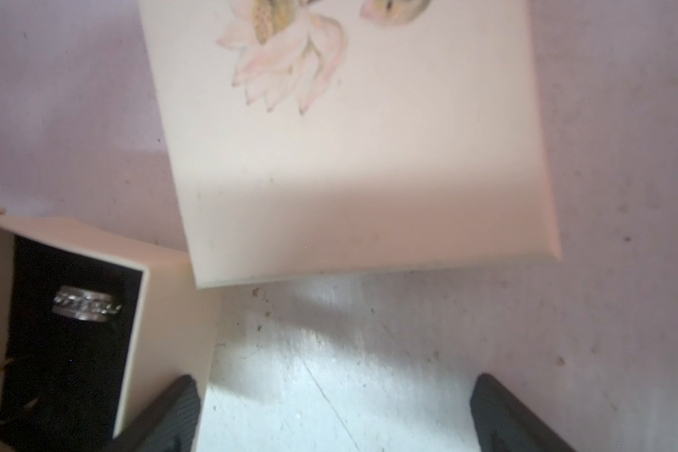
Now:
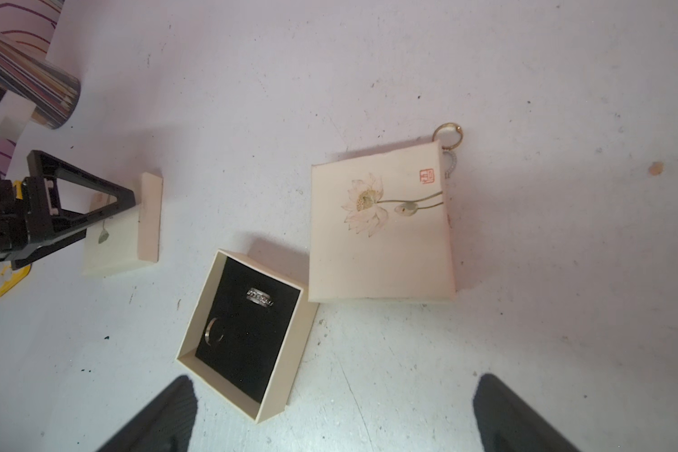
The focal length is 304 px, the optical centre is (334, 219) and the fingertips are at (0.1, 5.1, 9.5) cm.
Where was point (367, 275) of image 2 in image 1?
[313, 219]
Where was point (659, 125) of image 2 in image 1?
out of view
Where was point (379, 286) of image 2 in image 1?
[347, 244]
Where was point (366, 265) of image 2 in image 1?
[305, 190]
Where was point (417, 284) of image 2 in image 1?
[455, 222]
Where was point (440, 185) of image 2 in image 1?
out of view
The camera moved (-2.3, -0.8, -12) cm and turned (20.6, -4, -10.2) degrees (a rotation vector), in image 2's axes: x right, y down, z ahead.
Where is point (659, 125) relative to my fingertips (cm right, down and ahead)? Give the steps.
In image 1: out of view, so can't triangulate
Depth by eye ≈ 18.1 cm
Right of the camera ≈ 19.4 cm
Down from the camera ≈ -5.2 cm
From the fingertips = (right, down, depth) − fingertips = (19.4, -5.2, 18.1) − (0.1, 5.1, 9.5) = (19.3, -10.3, 8.6) cm
Between the fingers? no
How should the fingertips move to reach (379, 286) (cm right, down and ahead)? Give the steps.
In image 1: (347, 244)
Lens distortion: small
With the camera's turn undone = (347, 244) rotated by (-20.6, 4, 10.2) degrees = (355, 367)
Parallax in y = 367 − 286 = 81 px
Pixels from centre = 367 − 219 = 148 px
Depth = (focal length × move down − pixels from centre × move ahead) / parallax = (304 × (-0.8) − 148 × (-12)) / 81 = (-243.2 − (-1776)) / 81 = 1532.8 / 81 = 18.9 cm
Right of the camera ≈ 2.8 cm
Down from the camera ≈ 3.9 cm
From the fingertips = (right, down, depth) − fingertips = (2.8, 3.9, 18.9) − (0.1, 5.1, 9.5) = (2.7, -1.2, 9.4) cm
Between the fingers? no
